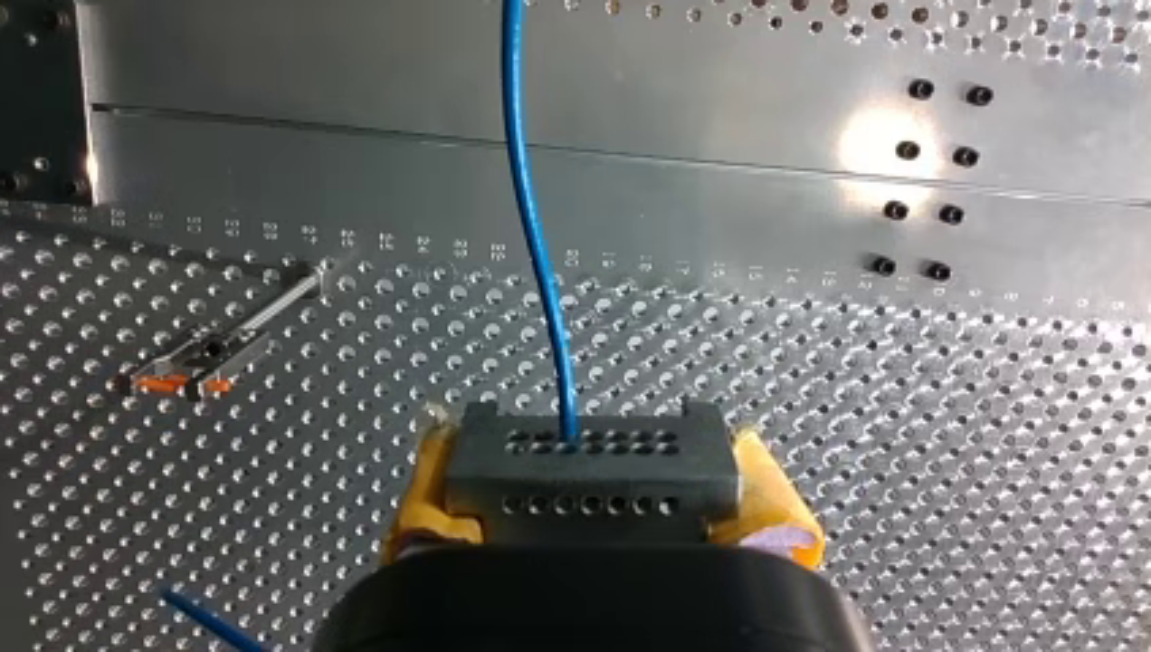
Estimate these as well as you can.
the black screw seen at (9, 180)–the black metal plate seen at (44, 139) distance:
1.2 inches.
